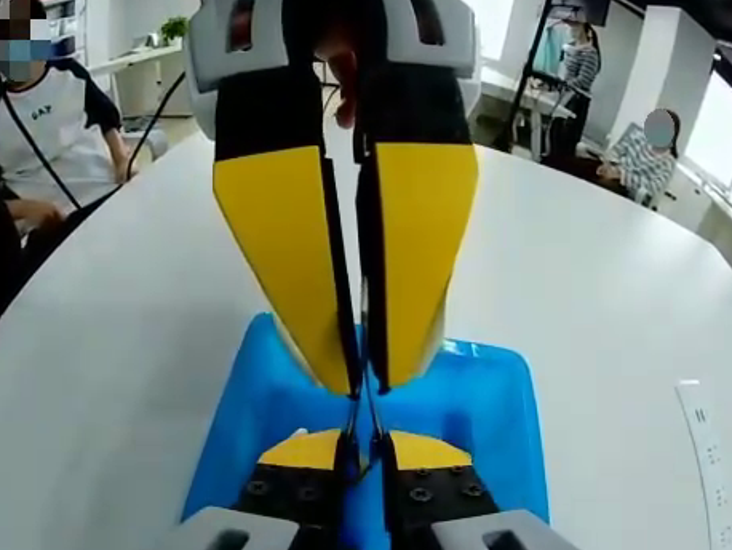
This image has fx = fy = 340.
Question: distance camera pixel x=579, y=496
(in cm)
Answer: Approx. 13.1 centimetres

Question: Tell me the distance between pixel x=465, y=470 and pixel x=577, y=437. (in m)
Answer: Approx. 0.143 metres

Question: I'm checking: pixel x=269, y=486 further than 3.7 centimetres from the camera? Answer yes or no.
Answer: Yes

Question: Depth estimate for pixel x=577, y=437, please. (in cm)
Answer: Approx. 16.1 centimetres

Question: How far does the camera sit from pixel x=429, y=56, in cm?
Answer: Approx. 6.5 centimetres

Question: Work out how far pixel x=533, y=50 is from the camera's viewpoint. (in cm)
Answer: Approx. 120.0 centimetres

